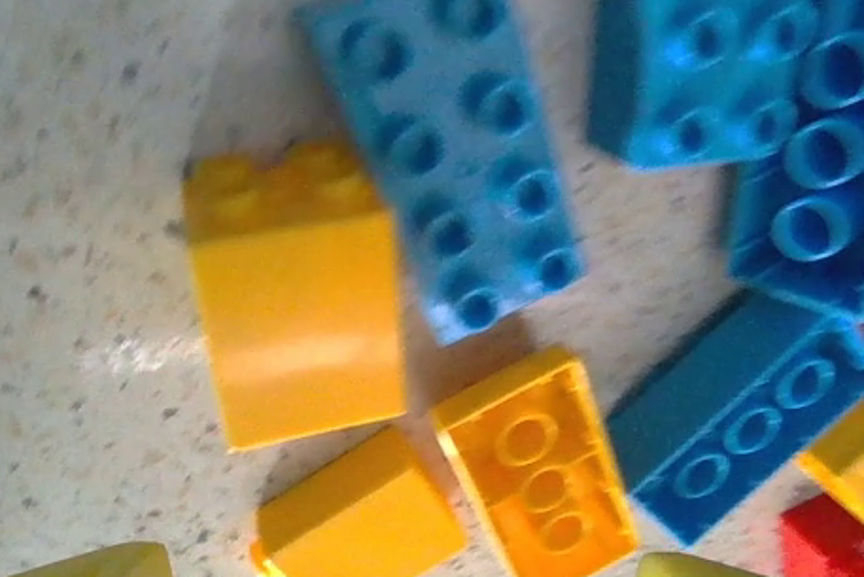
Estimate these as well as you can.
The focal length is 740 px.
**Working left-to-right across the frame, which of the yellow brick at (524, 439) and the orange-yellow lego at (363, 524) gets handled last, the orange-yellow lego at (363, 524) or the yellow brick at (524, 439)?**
the yellow brick

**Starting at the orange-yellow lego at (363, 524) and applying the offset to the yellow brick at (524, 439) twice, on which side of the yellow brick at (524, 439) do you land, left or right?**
right

